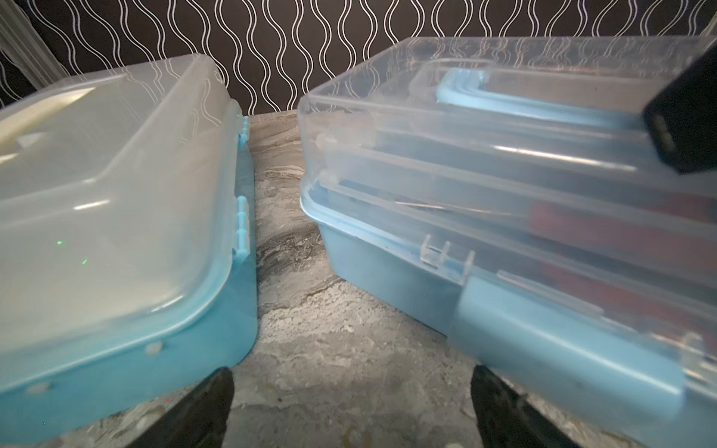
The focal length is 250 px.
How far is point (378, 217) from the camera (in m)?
0.13
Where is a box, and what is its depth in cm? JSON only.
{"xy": [128, 260], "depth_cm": 9.5}
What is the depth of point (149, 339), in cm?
10.1
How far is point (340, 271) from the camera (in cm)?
17.8
